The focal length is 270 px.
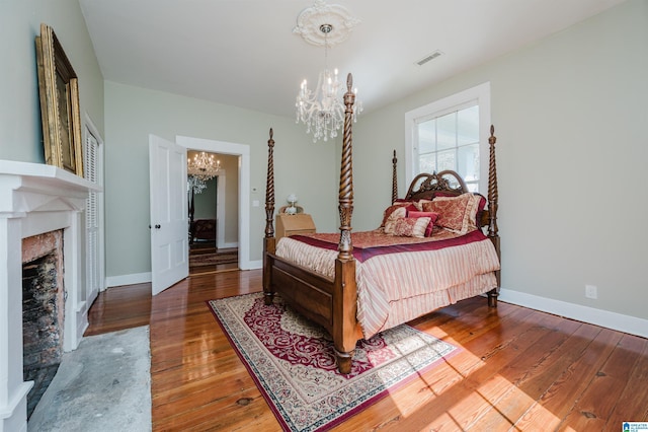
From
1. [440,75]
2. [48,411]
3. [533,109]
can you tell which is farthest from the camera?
[440,75]

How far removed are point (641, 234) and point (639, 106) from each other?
3.41ft

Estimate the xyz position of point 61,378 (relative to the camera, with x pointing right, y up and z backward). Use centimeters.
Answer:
(-159, -98, -166)

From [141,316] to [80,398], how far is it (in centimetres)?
124

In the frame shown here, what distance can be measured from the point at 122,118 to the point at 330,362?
4.14m

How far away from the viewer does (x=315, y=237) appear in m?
2.74

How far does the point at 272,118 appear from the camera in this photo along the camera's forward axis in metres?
4.99

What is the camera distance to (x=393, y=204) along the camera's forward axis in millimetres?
4062

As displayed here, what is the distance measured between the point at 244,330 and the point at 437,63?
354 centimetres

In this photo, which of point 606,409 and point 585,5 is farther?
point 585,5

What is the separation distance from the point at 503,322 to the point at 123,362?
3.06 meters

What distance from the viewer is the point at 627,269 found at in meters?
2.30

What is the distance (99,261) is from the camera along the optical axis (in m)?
3.42

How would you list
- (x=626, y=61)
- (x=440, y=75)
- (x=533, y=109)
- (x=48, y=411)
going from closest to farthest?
(x=48, y=411), (x=626, y=61), (x=533, y=109), (x=440, y=75)

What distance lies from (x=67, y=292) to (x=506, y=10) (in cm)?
422

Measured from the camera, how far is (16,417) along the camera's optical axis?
1127 mm

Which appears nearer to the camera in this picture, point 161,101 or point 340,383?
point 340,383

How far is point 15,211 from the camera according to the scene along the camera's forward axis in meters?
1.12

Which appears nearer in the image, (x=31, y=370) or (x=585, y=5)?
(x=31, y=370)

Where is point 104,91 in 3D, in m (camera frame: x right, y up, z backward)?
(-2.93, 1.66, -3.67)

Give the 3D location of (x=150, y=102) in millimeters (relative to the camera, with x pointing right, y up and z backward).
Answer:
(-2511, 1633, -3973)

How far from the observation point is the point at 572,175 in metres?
2.60

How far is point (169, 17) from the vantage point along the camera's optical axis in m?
2.48
